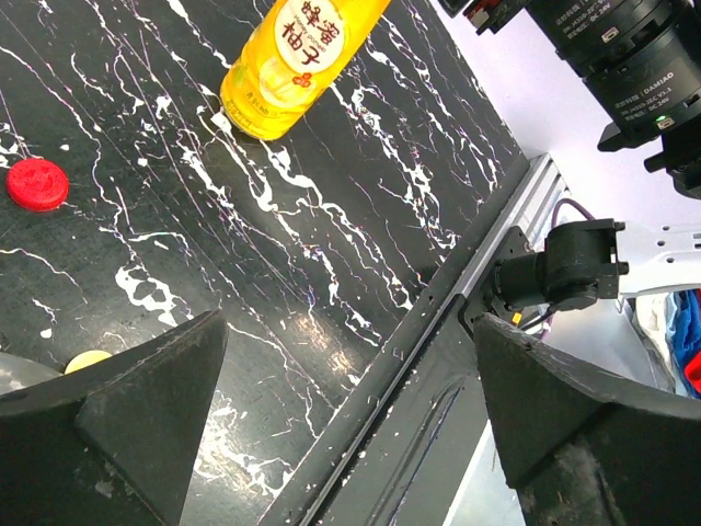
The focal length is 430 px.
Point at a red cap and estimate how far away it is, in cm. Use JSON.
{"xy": [37, 185], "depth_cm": 26.5}
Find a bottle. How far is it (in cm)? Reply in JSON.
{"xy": [305, 41], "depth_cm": 28.1}
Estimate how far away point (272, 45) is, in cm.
28.9
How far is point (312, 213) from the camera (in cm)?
40.6
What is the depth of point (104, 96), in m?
0.313
